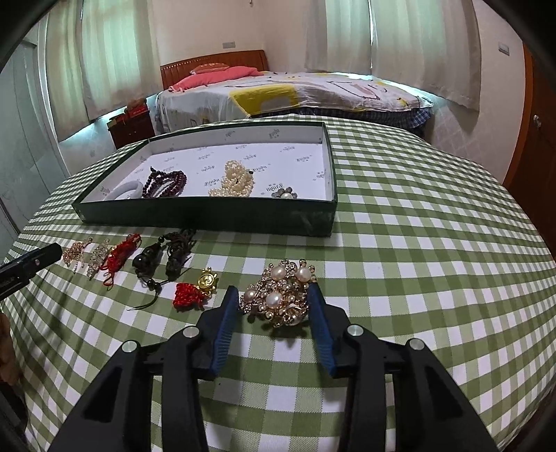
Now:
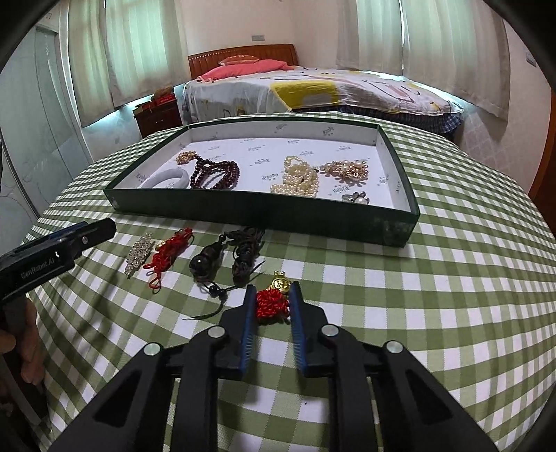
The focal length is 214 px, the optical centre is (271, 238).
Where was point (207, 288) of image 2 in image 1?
[146, 282]
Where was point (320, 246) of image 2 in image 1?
[245, 241]
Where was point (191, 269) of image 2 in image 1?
[134, 267]
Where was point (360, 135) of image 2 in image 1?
[306, 134]
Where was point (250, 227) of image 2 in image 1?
[185, 229]
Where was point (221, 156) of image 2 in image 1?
[174, 167]
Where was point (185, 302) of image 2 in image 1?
[129, 296]
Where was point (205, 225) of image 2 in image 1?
[151, 230]
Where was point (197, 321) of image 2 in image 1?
[138, 311]
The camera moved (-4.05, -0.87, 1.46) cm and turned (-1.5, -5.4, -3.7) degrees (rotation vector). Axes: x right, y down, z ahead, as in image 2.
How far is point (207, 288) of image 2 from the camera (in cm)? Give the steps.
In image 1: (146, 282)
Lens distortion: too large to triangulate
Depth by eye ≈ 13.2 cm
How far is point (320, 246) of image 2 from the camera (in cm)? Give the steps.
In image 1: (245, 241)
Lens distortion: small
Without the rotation = (245, 241) rotated by (1.5, 5.4, 3.7) degrees = (265, 234)
Shift in x = 265 − 320 = -55 px
Pixels from centre = 265 − 271 = -6 px
Depth = (focal length × move right − pixels from centre × move ahead) ÷ shift = (214 × (-4.05) − (-6) × 1.46) ÷ (-55) = (-866.7 − (-8.76)) ÷ (-55) = -857.94 ÷ (-55) = 15.6 cm
